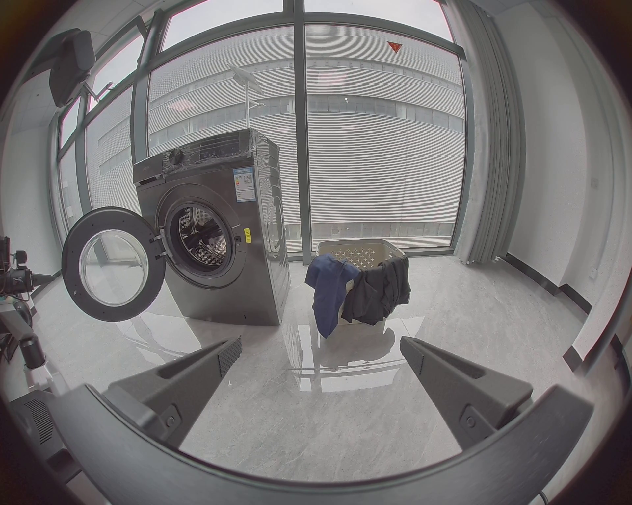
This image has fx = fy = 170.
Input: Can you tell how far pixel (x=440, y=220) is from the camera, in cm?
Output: It's about 139.3 centimetres away.
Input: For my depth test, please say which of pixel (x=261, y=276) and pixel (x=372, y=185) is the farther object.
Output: That's pixel (x=372, y=185).
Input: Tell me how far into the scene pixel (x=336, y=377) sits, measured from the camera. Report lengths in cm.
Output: Pixel (x=336, y=377) sits about 55.2 centimetres away.
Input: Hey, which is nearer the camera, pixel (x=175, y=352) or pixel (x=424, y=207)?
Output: That's pixel (x=175, y=352).
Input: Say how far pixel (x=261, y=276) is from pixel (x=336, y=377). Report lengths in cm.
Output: My estimate is 48.6 centimetres.
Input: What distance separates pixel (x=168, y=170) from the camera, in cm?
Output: Around 46.5 centimetres.
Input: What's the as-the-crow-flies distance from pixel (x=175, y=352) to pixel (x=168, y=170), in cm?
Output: Just about 80.0 centimetres.
